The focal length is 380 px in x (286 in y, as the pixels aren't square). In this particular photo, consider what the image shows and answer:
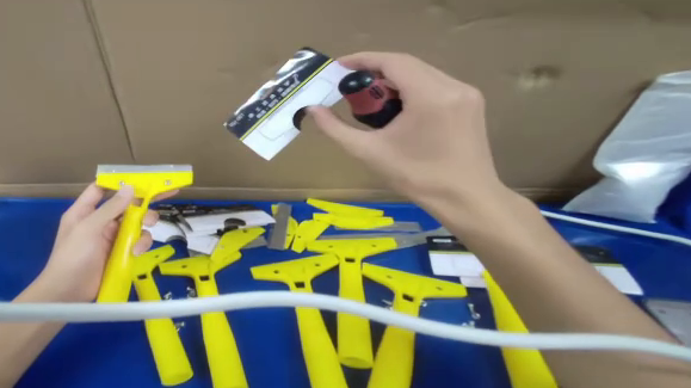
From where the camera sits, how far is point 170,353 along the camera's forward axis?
0.329m

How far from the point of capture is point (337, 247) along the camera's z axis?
495 mm

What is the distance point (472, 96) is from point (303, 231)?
0.311 meters

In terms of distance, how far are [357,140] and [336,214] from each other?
0.291 meters

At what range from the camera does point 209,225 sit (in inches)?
17.70

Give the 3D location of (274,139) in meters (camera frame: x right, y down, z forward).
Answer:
(-0.055, -0.060, 0.316)

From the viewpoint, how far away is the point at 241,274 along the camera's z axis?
0.435 meters

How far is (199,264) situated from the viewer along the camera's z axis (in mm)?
423

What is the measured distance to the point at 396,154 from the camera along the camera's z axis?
0.281 m

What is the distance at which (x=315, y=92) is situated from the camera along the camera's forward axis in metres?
0.306

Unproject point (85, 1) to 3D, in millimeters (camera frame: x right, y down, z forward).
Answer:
(-238, -250, 287)

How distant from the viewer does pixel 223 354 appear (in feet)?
1.126

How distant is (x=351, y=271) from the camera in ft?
1.536

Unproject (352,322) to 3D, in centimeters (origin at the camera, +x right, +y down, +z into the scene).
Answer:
(0.2, 16.2, 40.9)
